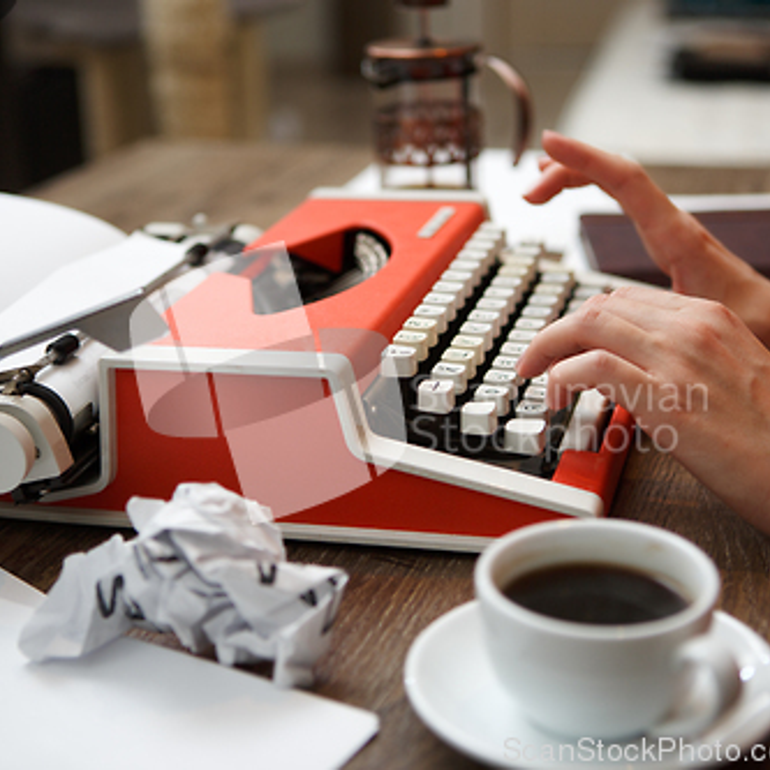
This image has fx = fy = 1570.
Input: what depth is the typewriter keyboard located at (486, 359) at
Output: 82.8 cm
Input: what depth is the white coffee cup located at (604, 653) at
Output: 56.1 cm
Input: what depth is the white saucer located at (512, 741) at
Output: 59.2 cm
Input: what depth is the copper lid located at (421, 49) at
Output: 108.9 cm
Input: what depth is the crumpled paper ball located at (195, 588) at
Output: 64.9 cm
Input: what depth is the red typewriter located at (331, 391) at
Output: 72.3 cm
